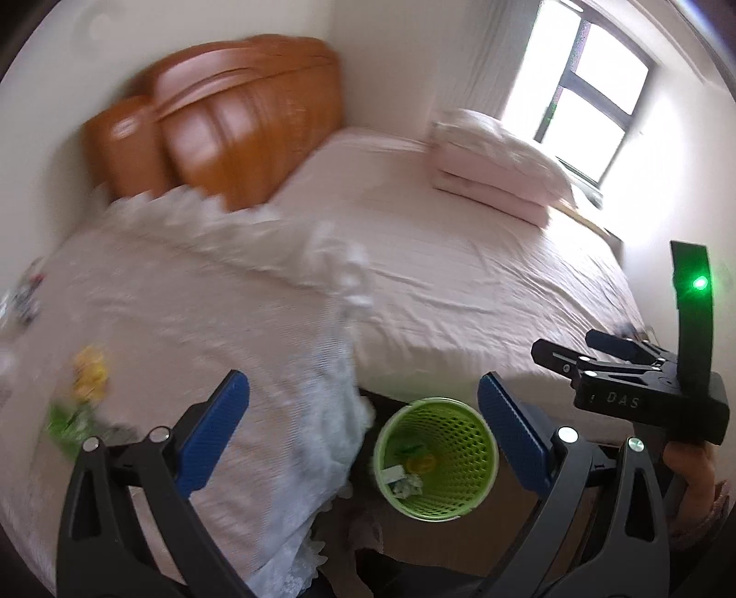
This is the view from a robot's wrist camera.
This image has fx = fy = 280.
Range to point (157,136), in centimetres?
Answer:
39.5 centimetres
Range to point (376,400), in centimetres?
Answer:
71.5 centimetres
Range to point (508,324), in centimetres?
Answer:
75.9 centimetres
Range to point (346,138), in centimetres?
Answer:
136.8 centimetres
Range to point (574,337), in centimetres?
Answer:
77.7 centimetres
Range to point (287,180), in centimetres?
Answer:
101.7 centimetres
